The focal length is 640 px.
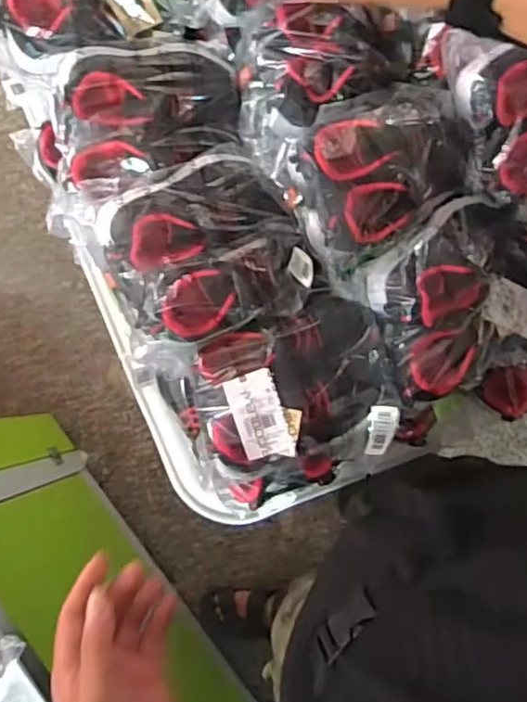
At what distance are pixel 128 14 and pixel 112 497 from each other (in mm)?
1068

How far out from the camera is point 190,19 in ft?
2.18

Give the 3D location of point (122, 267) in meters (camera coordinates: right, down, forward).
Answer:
(-0.136, -0.081, 0.619)

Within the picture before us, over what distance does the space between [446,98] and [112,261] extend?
0.38 m

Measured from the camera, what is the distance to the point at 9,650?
0.76m

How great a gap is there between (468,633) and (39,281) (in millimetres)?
1367

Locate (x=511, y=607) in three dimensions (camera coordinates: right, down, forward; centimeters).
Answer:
(13.4, 13.8, 34.5)

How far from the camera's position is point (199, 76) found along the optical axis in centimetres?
67.3

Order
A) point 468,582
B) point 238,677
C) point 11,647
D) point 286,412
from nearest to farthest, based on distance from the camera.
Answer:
1. point 468,582
2. point 286,412
3. point 11,647
4. point 238,677

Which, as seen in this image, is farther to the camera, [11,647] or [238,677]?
[238,677]

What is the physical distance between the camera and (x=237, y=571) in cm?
148.4

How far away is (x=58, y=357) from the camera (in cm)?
152.8

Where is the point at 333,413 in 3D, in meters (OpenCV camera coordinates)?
(0.069, 0.061, 0.630)

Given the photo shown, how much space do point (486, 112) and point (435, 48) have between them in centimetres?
9.9

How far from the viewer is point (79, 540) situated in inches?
52.38

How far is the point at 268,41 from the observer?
0.65 metres

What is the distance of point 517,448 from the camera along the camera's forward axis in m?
1.50

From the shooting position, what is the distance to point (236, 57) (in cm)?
70.2

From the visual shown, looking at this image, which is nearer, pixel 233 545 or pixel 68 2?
pixel 68 2

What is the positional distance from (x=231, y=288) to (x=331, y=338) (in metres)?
0.12

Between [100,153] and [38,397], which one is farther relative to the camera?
[38,397]

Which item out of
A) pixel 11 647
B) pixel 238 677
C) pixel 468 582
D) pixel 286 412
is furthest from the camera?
pixel 238 677

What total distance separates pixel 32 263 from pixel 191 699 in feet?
3.40
